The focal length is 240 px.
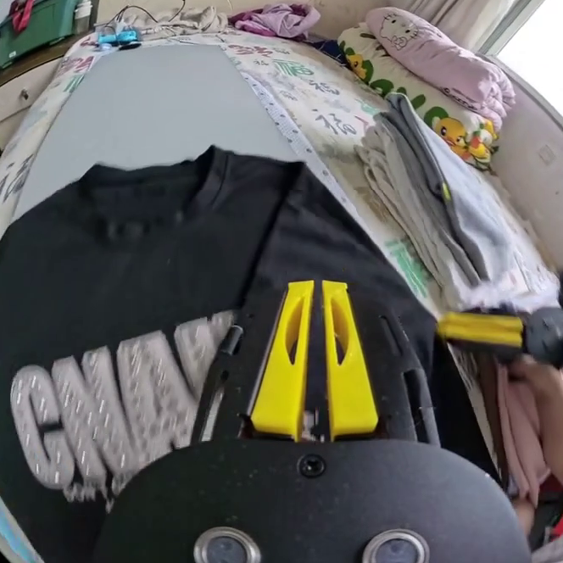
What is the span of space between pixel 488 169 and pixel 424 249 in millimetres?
1157

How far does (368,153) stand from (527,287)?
634 millimetres

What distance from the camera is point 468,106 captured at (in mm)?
566

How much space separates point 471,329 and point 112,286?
1.302 feet

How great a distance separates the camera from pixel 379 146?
0.375m

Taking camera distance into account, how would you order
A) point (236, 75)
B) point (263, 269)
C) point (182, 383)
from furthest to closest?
point (236, 75), point (263, 269), point (182, 383)

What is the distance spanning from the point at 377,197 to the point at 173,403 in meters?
0.415

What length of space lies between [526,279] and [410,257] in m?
0.560

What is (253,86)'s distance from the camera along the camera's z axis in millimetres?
478

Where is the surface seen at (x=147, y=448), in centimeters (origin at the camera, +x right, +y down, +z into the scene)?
(-10.9, 12.8, 14.5)

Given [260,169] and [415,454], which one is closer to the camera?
[415,454]

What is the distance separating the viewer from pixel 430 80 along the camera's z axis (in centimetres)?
63.2

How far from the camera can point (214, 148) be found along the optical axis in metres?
0.290

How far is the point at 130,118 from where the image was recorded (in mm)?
311

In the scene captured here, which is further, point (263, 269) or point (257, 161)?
point (257, 161)

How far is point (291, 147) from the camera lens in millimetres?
371

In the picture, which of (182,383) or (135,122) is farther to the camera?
(135,122)

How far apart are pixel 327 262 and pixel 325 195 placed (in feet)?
0.356

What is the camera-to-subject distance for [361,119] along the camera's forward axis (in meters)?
0.551

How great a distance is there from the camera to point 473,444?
205 millimetres

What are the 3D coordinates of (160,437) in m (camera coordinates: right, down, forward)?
(-0.099, 0.119, 0.152)

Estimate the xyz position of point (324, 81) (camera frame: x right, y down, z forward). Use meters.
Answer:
(0.122, -0.698, 0.649)

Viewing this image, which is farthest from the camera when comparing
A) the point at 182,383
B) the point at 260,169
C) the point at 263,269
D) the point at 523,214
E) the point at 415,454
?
the point at 523,214
